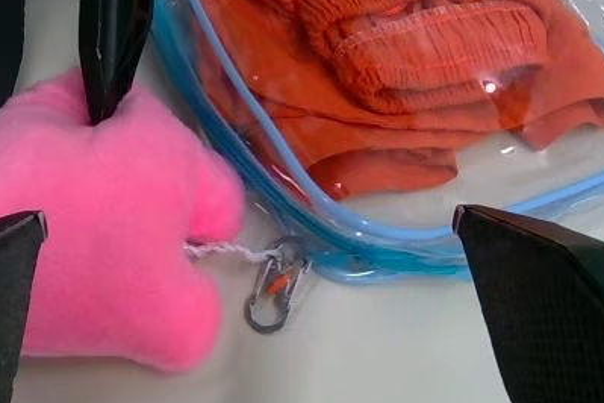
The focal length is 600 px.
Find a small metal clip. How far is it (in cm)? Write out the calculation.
Pixel: (279, 276)
Edges: (257, 330), (299, 241)
Size in pixels = √((299 − 257)² + (330 − 241)²) = 98 px
True size ≈ 3.5 cm
Depth = focal length × true size / size in pixels = 600 × 3.5 / 98 = 21.4 cm
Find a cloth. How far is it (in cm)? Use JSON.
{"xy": [127, 188], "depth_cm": 15.8}
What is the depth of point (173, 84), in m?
0.230
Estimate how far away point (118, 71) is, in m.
0.175
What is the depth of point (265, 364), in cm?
20.4
